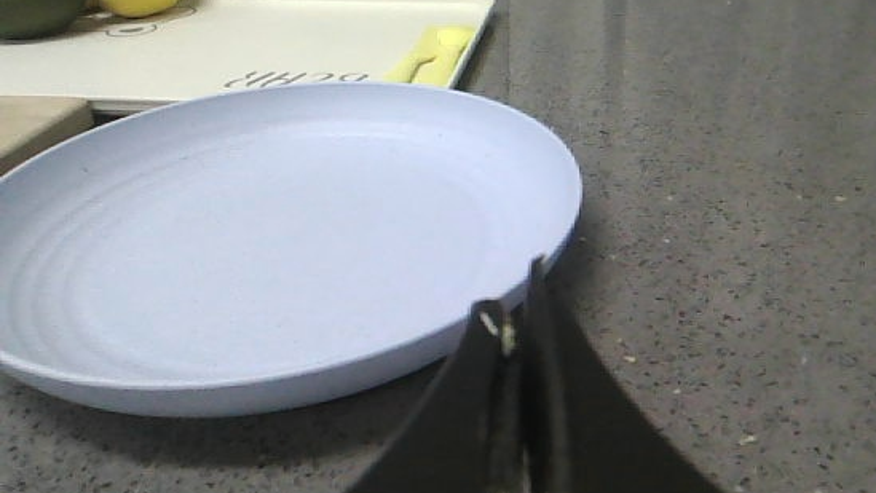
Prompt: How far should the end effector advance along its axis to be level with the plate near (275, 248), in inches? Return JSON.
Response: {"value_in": 7.2}

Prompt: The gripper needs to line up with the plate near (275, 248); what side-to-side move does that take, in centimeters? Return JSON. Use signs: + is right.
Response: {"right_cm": -9.7}

